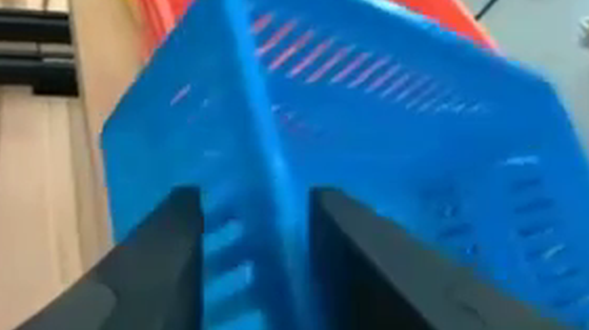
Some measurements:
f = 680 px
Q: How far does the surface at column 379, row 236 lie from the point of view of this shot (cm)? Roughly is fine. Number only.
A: 9
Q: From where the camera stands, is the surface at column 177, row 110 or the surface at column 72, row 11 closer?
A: surface at column 177, row 110
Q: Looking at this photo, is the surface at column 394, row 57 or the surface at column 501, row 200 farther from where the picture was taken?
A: surface at column 501, row 200
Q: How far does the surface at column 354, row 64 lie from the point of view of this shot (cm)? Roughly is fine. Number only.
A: 20
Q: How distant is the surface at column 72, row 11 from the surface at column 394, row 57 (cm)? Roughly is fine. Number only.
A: 22
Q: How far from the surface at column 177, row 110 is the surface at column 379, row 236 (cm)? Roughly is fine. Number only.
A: 6
